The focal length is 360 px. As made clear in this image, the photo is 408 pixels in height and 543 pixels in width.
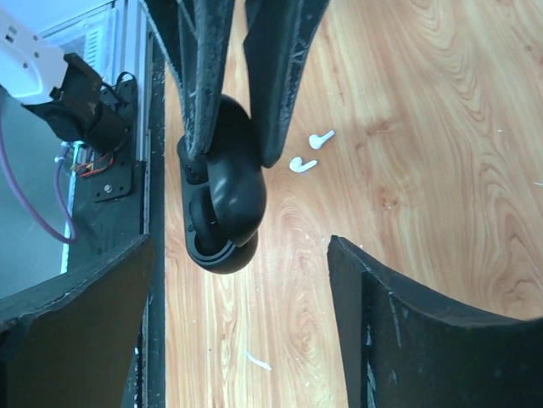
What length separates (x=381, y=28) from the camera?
1.537 ft

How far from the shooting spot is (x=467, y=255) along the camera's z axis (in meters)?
0.357

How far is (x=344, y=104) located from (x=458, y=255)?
0.212 meters

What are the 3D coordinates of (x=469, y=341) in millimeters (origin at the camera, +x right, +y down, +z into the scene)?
(27, 19, 51)

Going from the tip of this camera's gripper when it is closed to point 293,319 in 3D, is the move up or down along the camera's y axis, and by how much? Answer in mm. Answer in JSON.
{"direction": "down", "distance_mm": 103}

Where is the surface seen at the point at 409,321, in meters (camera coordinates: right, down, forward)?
(0.026, 0.022, 0.071)

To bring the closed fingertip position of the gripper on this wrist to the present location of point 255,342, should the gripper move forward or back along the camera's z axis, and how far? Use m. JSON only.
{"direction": "forward", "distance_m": 0.239}

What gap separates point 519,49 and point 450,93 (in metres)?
0.084

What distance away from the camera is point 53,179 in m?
0.557

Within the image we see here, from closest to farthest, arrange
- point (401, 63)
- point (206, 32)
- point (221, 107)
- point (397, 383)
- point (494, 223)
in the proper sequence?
point (397, 383)
point (206, 32)
point (221, 107)
point (494, 223)
point (401, 63)

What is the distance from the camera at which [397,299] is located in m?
0.083

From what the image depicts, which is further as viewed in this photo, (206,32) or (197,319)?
(197,319)

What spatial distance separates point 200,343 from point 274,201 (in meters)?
0.182

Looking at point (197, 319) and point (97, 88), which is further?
point (97, 88)

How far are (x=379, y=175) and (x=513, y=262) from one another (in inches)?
5.81

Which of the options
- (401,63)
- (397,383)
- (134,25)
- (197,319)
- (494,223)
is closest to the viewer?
(397,383)

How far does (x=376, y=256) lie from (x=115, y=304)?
0.314m

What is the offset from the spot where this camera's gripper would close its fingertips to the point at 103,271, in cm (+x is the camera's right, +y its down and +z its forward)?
(-3.4, 0.2, -4.7)

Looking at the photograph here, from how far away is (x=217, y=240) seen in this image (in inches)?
4.85

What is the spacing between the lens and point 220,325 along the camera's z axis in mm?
405

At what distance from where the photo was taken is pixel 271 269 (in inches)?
16.09

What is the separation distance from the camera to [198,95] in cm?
10.8

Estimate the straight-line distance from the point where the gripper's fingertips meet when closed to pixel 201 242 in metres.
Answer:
0.025

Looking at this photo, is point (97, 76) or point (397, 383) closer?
point (397, 383)

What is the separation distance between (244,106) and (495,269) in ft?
1.127

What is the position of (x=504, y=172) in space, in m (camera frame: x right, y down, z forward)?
(0.230, -0.031, 0.371)

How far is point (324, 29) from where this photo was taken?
495 mm
